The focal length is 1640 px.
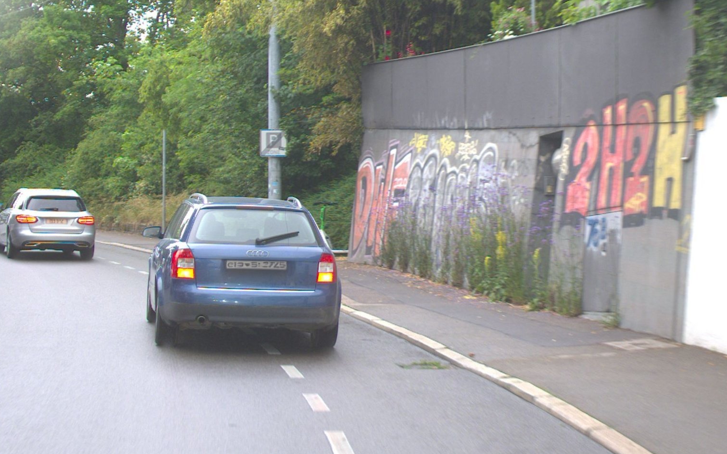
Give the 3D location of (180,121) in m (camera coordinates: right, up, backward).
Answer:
(-5.44, 3.13, -48.77)

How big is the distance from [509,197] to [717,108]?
7.54 metres

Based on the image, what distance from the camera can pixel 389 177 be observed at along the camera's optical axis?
97.6 feet

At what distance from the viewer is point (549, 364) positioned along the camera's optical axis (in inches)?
555

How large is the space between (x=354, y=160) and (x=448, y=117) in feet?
36.6

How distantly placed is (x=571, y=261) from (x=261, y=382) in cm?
671

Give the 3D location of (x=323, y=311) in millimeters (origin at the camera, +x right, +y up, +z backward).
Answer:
(-350, -739, -14408)

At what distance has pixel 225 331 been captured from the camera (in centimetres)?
1456

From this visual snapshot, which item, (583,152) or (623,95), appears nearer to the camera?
(623,95)

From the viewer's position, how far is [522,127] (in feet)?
72.7

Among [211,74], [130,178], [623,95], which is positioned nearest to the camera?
[623,95]

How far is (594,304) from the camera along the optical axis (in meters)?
18.3

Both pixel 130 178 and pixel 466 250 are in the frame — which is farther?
pixel 130 178

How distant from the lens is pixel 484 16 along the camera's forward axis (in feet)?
102

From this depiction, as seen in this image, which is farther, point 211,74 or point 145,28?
point 145,28

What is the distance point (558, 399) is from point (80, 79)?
49994mm

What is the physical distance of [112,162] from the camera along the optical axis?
53.0 m

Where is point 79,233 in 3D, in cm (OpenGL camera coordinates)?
(-574, -14, -3320)

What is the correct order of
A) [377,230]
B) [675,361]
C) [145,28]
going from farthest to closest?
[145,28] > [377,230] > [675,361]

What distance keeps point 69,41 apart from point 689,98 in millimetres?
43268

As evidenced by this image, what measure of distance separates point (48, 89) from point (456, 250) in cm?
4501

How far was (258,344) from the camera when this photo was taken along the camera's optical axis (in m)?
14.4

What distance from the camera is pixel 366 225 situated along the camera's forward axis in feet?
101
